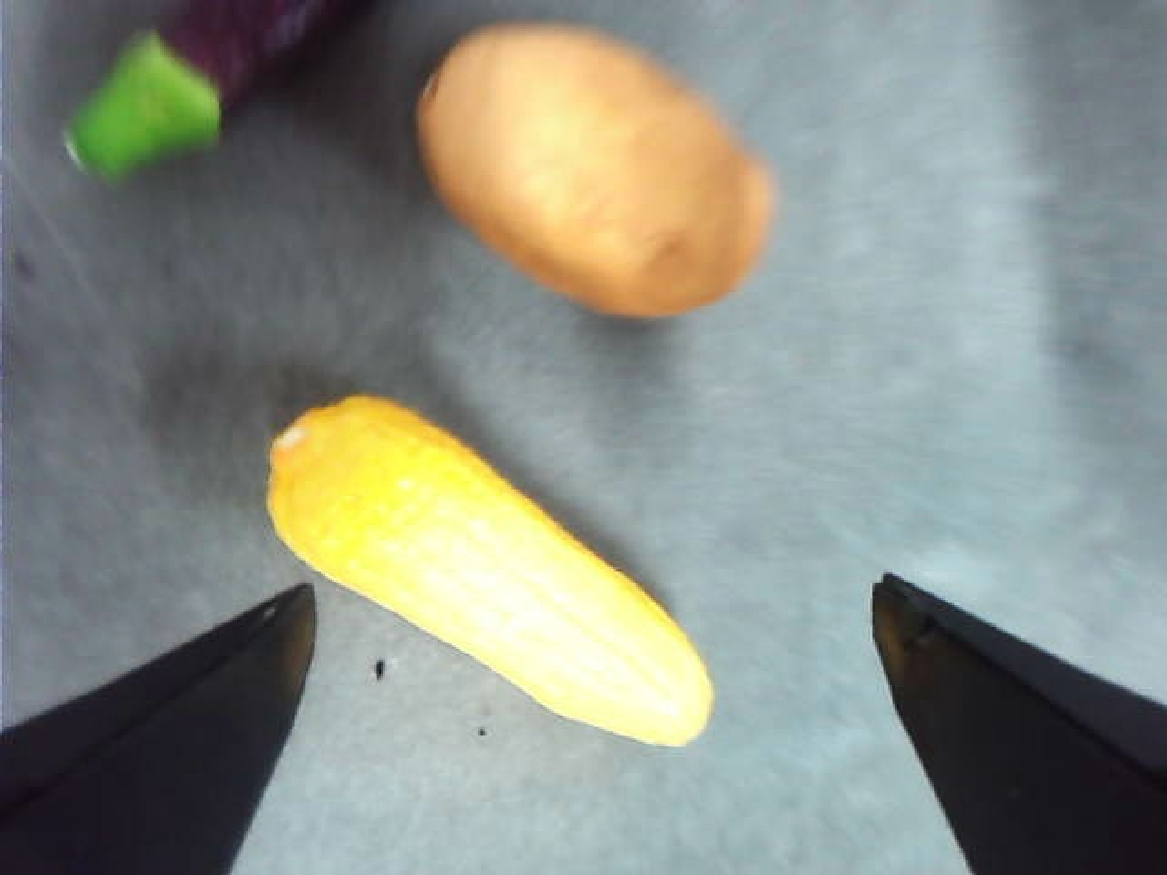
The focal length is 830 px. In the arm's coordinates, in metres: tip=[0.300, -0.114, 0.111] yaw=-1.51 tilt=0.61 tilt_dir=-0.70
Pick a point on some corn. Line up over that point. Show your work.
Corn: at (484, 567)
Spot straight below the gripper: (482, 576)
Error right in the image ≈ 0.000 m
Error up in the image ≈ 0.002 m
Image right, in the arm's axes = (cos(yaw), sin(yaw)) = (cos(-1.51), sin(-1.51)) = (0.061, -0.998)
Image up, in the arm's axes = (-sin(yaw), cos(yaw)) = (0.998, 0.061)
Move = error right · image right + error up · image up = 0.000 · (0.061, -0.998) + 0.002 · (0.998, 0.061) = (0.002, 0.000) m
New position = tip + move = (0.300, -0.114) + (0.002, 0.000) = (0.302, -0.114) m
Length of the move = √(0.002² + 0.000²) = 0.002 m
Lined up before the move (within 0.02 m)? 0.002 < 0.02, so yes
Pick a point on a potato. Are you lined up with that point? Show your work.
Potato: at (595, 166)
Spot straight below the gripper: (482, 576)
Error right in the image ≈ 0.021 m
Error up in the image ≈ 0.091 m
Image right, in the arm's axes = (cos(yaw), sin(yaw)) = (cos(-1.51), sin(-1.51)) = (0.061, -0.998)
Image up, in the arm's axes = (-sin(yaw), cos(yaw)) = (0.998, 0.061)
Move = error right · image right + error up · image up = 0.021 · (0.061, -0.998) + 0.091 · (0.998, 0.061) = (0.092, -0.015) m
New position = tip + move = (0.300, -0.114) + (0.092, -0.015) = (0.392, -0.129) m
Length of the move = √(0.092² + (-0.015)²) = 0.093 m
Lined up (within 0.02 m)? 0.093 ≥ 0.02, so no
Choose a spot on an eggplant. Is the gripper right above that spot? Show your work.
Eggplant: at (181, 73)
Spot straight below the gripper: (482, 576)
Error right in the image ≈ -0.063 m
Error up in the image ≈ 0.108 m
Image right, in the arm's axes = (cos(yaw), sin(yaw)) = (cos(-1.51), sin(-1.51)) = (0.061, -0.998)
Image up, in the arm's axes = (-sin(yaw), cos(yaw)) = (0.998, 0.061)
Move = error right · image right + error up · image up = -0.063 · (0.061, -0.998) + 0.108 · (0.998, 0.061) = (0.104, 0.069) m
New position = tip + move = (0.300, -0.114) + (0.104, 0.069) = (0.404, -0.045) m
Length of the move = √(0.104² + 0.069²) = 0.125 m
Lined up (within 0.02 m)? 0.125 ≥ 0.02, so no
